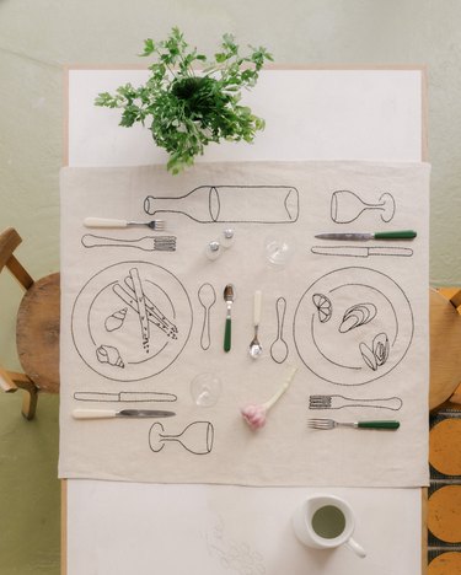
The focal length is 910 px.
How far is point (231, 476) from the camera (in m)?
1.957
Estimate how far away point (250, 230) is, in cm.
200.8
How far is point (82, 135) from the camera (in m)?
2.024
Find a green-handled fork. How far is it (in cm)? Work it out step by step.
Position in the image: (353, 424)
Endpoints: (307, 423), (400, 424)
Size in the image = √((400 - 307)² + (424 - 423)²) = 93 px
Physical size ≈ 20.0 cm
Depth = focal length · physical size / size in the image = 910 · 20.0 / 93 = 195.7 cm
